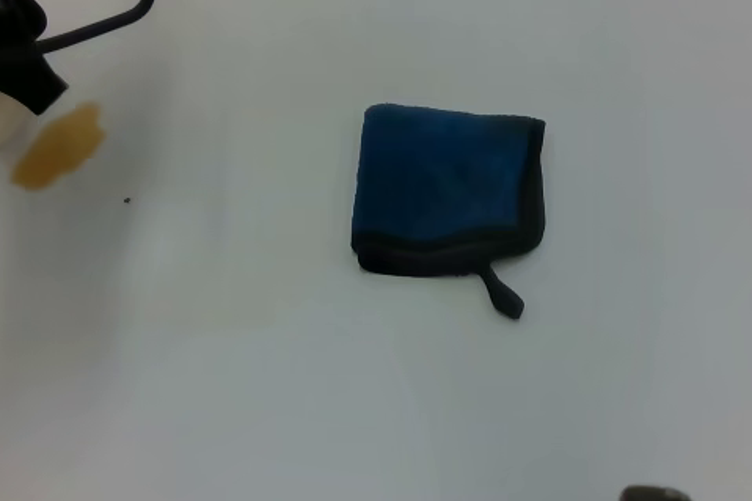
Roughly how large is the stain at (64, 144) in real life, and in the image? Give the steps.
Physical size ≈ 7.4 cm
Opposite edges: (23, 186), (99, 109)
Size in pixels = √((99 − 23)² + (186 − 109)²) = 108 px
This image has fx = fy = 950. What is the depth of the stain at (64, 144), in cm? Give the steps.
Depth = focal length × physical size / size in pixels = 950 × 7.4 / 108 = 65.1 cm
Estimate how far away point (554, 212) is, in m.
0.590
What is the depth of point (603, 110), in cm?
63.2
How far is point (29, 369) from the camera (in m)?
0.543
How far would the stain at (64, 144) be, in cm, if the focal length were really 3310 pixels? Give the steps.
Depth = focal length × physical size / size in pixels = 3310 × 7.4 / 108 = 226.8 cm
